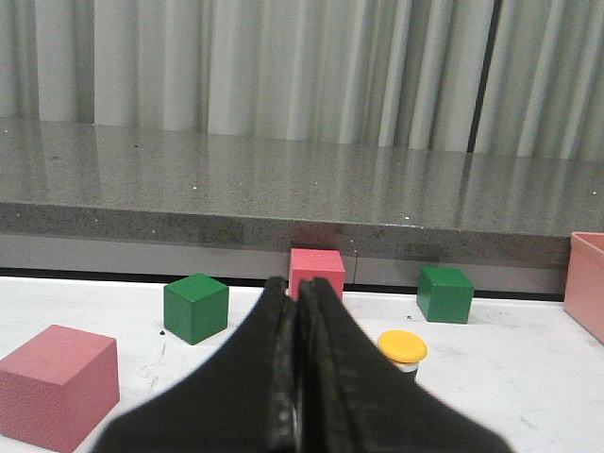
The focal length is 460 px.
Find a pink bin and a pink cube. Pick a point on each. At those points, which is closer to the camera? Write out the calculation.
Pink bin: pixel (583, 297), depth ≈ 55.0 cm
Pink cube: pixel (59, 389), depth ≈ 31.2 cm
Compare the depths: 31.2 < 55.0
Closer to the camera: pink cube
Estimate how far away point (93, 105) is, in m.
1.149
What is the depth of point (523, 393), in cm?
43.3
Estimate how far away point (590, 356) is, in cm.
50.0
